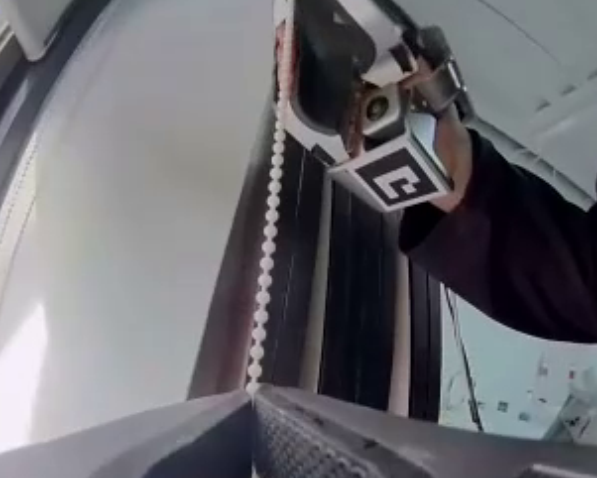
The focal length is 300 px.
Measured in 3D, the distance from the surface at [316, 78] to the surface at [391, 96] is 53 millimetres.
Straight-line distance, the surface at [314, 129] to the surface at [135, 246]: 187 millimetres.
Taking depth into account, the surface at [78, 30] and the surface at [238, 217] are 311 millimetres apart.
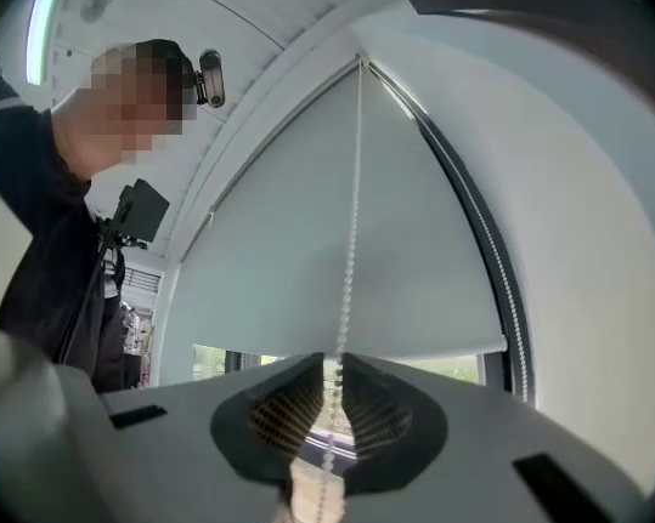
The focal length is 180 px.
Measured in 3D, the distance from the blind at [308, 262] to the surface at [246, 174] is 1133 millimetres.
Straight-line distance, the surface at [219, 266] to the surface at [440, 318]: 1208 millimetres.
Taking depth into account, the surface at [297, 141] and the surface at [264, 314] are 836 millimetres apart.
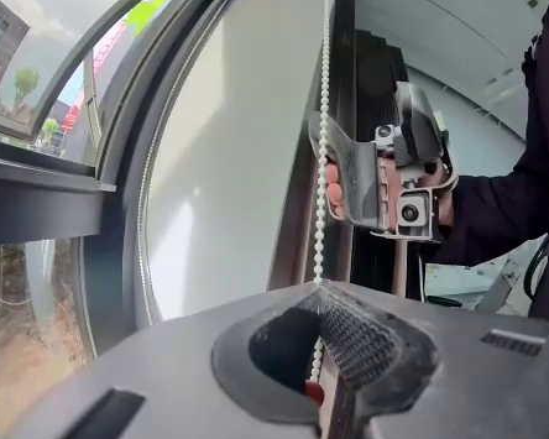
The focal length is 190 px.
Measured in 3D, the distance from the surface at [344, 59] to the surface at [338, 176] is 384 millimetres.
Straight-line distance, the surface at [203, 214] to the surface at [282, 108]: 220 millimetres.
Taking depth into account, the surface at [407, 168] and the surface at [350, 167] are 58 millimetres apart.
